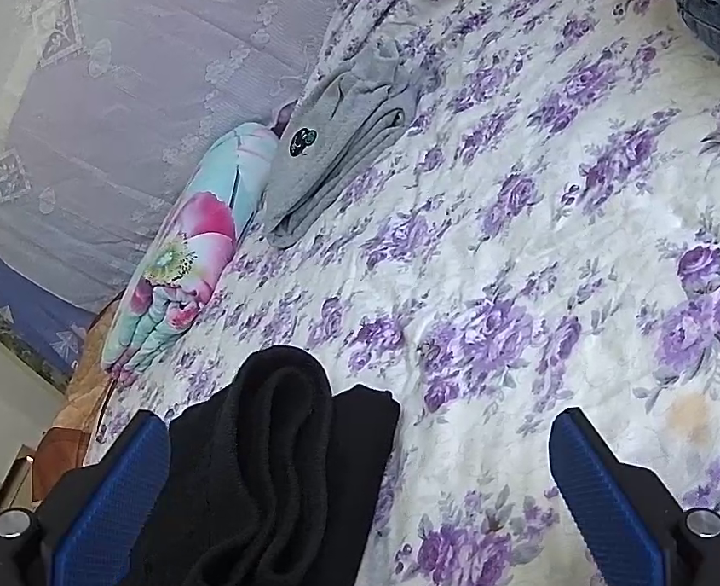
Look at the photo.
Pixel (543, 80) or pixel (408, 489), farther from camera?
pixel (543, 80)
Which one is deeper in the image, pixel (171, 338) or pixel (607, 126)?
pixel (171, 338)
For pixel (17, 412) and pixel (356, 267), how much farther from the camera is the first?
1359 millimetres
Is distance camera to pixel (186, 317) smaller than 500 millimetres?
no
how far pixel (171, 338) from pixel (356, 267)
554 millimetres
